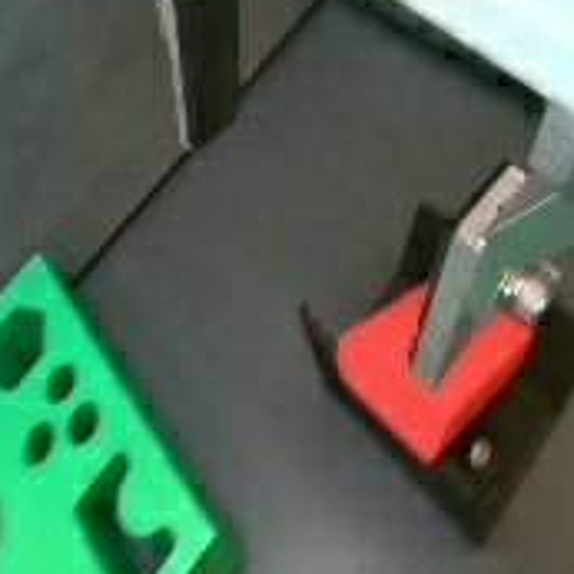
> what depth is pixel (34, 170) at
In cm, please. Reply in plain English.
The estimated depth of pixel (34, 170) from the camera is 41.5 cm.
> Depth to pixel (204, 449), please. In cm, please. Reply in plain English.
The distance between the lens and pixel (204, 449) is 34.6 cm.
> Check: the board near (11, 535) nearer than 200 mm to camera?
No.
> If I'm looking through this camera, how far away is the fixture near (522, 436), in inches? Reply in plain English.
The depth of the fixture near (522, 436) is 11.5 in.
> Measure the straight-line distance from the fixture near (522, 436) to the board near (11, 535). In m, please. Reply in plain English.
Going straight from the fixture near (522, 436) to the board near (11, 535) covers 0.302 m.
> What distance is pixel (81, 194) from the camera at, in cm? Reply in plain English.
Pixel (81, 194) sits 42.8 cm from the camera.
